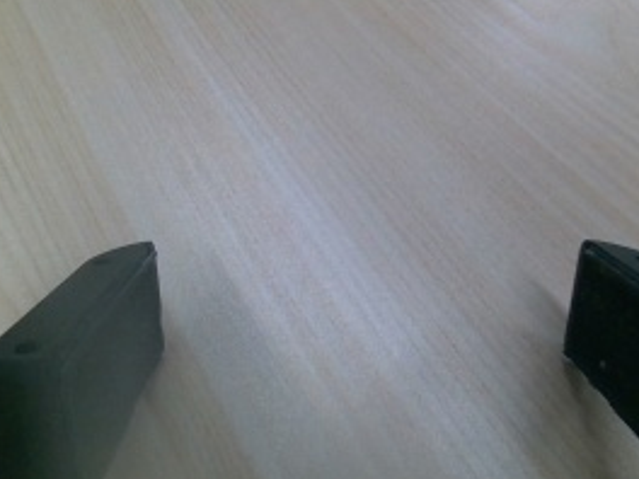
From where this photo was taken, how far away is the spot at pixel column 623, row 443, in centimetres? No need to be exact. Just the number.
9
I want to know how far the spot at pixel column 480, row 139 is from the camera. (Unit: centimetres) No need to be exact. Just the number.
13
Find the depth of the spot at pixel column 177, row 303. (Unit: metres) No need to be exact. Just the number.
0.11
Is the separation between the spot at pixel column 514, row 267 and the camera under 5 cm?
no
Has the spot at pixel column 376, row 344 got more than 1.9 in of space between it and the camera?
yes
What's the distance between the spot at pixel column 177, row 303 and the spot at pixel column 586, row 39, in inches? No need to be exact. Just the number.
5
